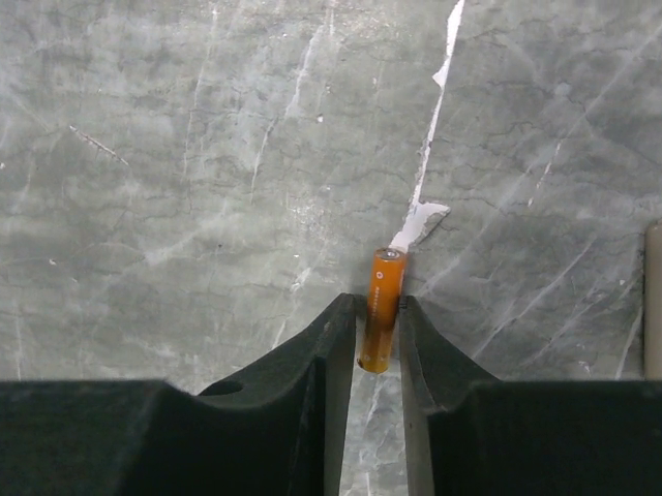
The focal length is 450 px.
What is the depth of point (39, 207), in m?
0.155
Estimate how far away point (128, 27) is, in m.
0.131
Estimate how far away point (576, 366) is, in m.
0.154
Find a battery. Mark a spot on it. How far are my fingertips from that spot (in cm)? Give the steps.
Where the fingertips would meet: at (374, 302), depth ≈ 14.9 cm
Battery: at (388, 266), depth ≈ 14.2 cm
Ahead = object depth − fingertip depth = 14.2 − 14.9 = -0.7 cm
Right of the fingertips ≈ 0.5 cm
Down from the fingertips ≈ -1.2 cm
Straight-line distance = √(ahead² + right² + down²) = √((-0.7)² + 0.5² + (-1.2)²) = 1.5 cm
